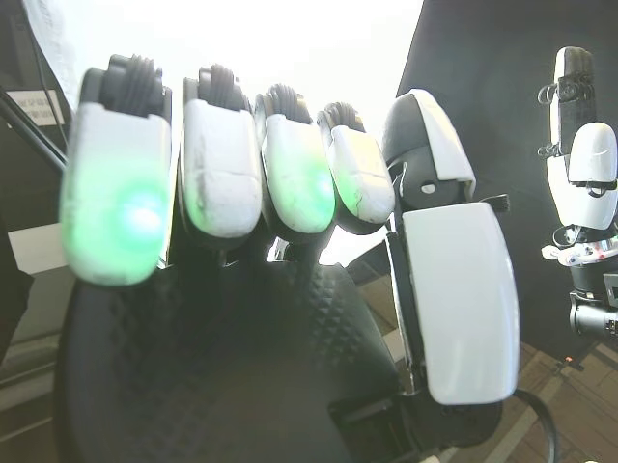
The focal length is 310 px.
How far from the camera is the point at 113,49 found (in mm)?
370

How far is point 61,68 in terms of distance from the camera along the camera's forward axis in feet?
1.14

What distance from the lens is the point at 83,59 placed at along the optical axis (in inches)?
14.06

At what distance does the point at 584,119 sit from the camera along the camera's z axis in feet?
1.01

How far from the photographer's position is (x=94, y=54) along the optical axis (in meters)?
0.36
